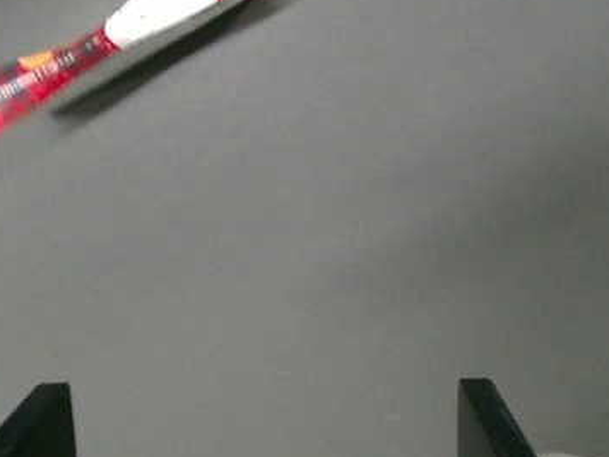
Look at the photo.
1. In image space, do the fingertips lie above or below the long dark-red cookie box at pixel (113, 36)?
below
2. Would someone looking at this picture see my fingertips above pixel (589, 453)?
yes
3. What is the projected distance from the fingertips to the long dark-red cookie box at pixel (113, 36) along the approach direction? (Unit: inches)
11.6
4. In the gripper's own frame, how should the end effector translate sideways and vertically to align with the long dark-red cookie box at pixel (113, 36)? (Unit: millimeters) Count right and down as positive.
-115, -96
